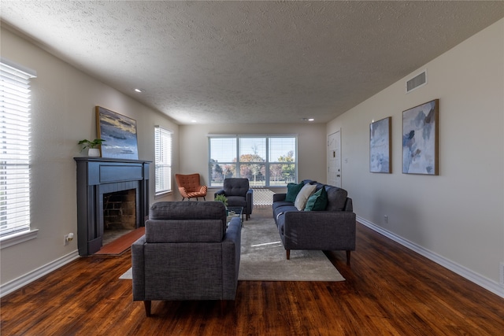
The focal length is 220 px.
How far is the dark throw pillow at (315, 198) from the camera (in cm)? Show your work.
Edge pixels: (323, 186), (323, 210)
Actual span ≈ 31.9 cm
Span in the image = 210 − 186 = 24 px
Depth = focal length × actual span ÷ span in the image = 220 × 31.9 ÷ 24 = 292.4 cm
